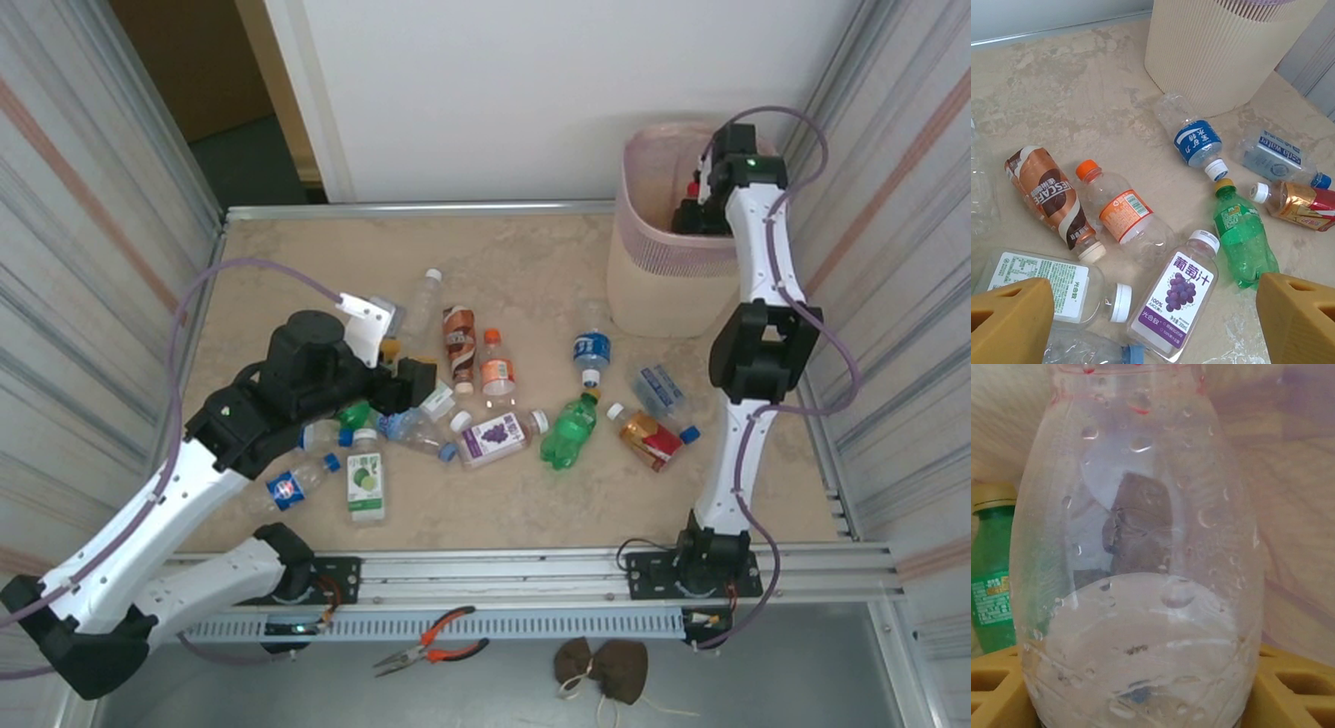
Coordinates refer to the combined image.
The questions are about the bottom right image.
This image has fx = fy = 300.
Operator: What depth would a depth sensor at the camera report for the green bottle at (x=989, y=583)?
Robot: 18.7 cm
Operator: Is the green bottle at (x=989, y=583) further left than the gripper is? Answer yes or no.
Robot: Yes
